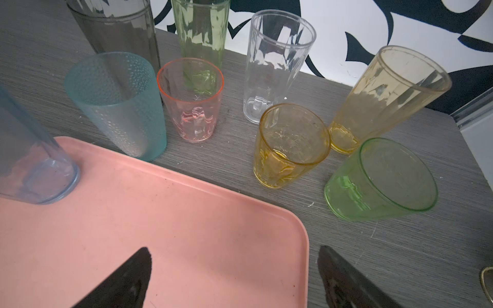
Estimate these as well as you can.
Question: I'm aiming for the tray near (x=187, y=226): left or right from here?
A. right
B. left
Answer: B

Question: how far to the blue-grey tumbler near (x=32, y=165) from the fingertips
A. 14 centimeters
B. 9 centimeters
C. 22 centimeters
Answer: C

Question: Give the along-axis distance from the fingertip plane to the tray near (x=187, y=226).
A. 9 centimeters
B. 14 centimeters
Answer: A

